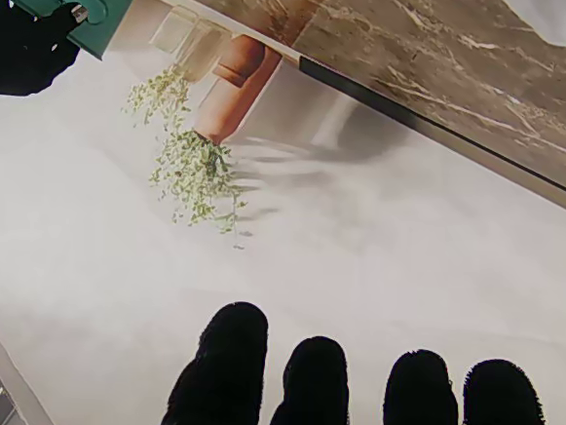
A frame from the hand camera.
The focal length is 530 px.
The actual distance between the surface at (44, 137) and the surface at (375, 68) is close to twenty-six inches.
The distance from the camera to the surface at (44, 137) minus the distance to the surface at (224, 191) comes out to eight inches.
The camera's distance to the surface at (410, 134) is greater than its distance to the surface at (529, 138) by nine inches.
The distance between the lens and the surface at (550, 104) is fourteen inches.
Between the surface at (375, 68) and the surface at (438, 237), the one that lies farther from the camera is the surface at (438, 237).
